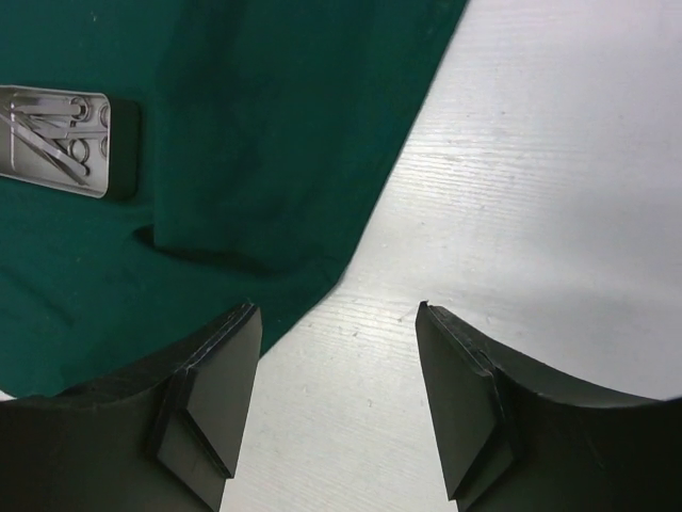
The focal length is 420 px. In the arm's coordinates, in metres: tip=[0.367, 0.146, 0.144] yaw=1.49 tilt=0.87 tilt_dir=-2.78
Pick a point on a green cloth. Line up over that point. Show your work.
Green cloth: pixel (280, 104)
Spot straight below the gripper: (429, 263)
Error right in the image: about -0.108 m
Error up in the image: about 0.110 m
Image right, in the arm's axes = (cos(yaw), sin(yaw)) = (cos(1.49), sin(1.49)) = (0.081, 0.997)
Image up, in the arm's axes = (-sin(yaw), cos(yaw)) = (-0.997, 0.081)
Move = error right * image right + error up * image up = -0.108 * (0.081, 0.997) + 0.110 * (-0.997, 0.081) = (-0.118, -0.099) m
Target = tip + move = (0.367, 0.146) + (-0.118, -0.099) = (0.249, 0.047) m
Distance to move = sqrt((-0.118)^2 + (-0.099)^2) = 0.154 m
Already lined up (within 0.02 m)? 0.154 >= 0.02, so no
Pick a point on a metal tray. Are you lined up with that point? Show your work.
Metal tray: pixel (69, 141)
Spot straight below the gripper: (429, 263)
Error right in the image: about -0.359 m
Error up in the image: about 0.100 m
Image right, in the arm's axes = (cos(yaw), sin(yaw)) = (cos(1.49), sin(1.49)) = (0.081, 0.997)
Image up, in the arm's axes = (-sin(yaw), cos(yaw)) = (-0.997, 0.081)
Move = error right * image right + error up * image up = -0.359 * (0.081, 0.997) + 0.100 * (-0.997, 0.081) = (-0.129, -0.350) m
Target = tip + move = (0.367, 0.146) + (-0.129, -0.350) = (0.238, -0.204) m
Distance to move = sqrt((-0.129)^2 + (-0.350)^2) = 0.373 m
Lined up (within 0.02 m)? 0.373 >= 0.02, so no
